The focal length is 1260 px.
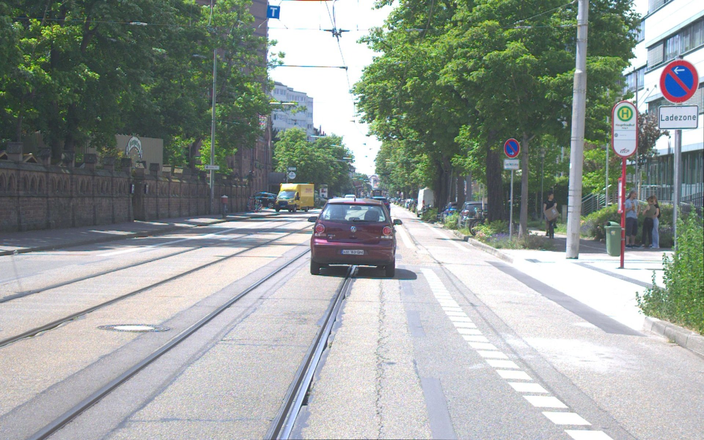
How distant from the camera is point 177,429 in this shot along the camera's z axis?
8000 millimetres

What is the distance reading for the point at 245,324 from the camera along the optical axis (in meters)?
14.6

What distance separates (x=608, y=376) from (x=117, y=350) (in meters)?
4.57

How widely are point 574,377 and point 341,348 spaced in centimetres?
259

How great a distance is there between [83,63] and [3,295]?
3864 centimetres

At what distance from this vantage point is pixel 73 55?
55284mm

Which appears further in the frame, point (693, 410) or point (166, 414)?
point (693, 410)

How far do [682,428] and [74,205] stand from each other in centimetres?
3920

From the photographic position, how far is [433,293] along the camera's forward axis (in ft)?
65.2

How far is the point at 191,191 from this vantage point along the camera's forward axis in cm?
7182

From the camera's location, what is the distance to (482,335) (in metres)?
14.1

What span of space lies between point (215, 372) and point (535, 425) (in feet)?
10.5

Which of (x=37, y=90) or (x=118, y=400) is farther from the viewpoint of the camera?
(x=37, y=90)

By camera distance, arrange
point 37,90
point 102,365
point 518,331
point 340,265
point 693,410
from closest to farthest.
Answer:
point 693,410 < point 102,365 < point 518,331 < point 340,265 < point 37,90

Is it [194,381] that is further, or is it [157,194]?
[157,194]

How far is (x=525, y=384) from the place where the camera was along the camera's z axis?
34.2 ft

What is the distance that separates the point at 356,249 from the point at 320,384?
41.2 ft

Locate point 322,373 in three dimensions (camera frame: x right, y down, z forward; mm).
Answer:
(-230, 1337, 10746)

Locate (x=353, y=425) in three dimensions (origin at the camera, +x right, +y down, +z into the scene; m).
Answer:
(0.02, 1.38, 8.31)

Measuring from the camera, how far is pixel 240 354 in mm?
11816

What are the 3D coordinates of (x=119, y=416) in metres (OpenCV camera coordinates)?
(-1.55, 1.34, 8.45)

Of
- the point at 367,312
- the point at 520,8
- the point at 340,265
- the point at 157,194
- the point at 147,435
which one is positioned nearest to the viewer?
the point at 147,435

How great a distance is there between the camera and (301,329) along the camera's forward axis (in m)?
14.3
